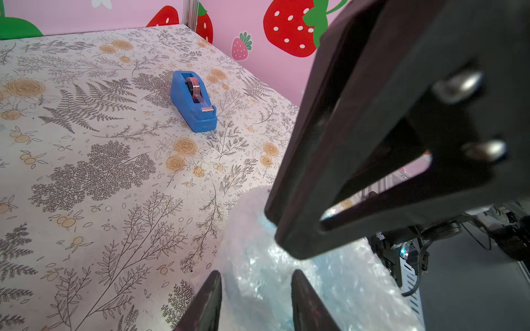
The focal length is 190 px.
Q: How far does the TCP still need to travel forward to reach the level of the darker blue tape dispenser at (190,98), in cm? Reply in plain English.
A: Along where the gripper points, the separation between its tips and the darker blue tape dispenser at (190,98) is 28.6cm.
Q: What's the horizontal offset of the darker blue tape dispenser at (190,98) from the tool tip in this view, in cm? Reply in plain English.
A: The TCP must translate sideways to align with the darker blue tape dispenser at (190,98), by 12.3cm left.
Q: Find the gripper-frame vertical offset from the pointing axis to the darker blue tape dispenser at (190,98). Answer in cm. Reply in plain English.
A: The gripper's vertical error to the darker blue tape dispenser at (190,98), expressed in its own frame, is 4.5cm up.
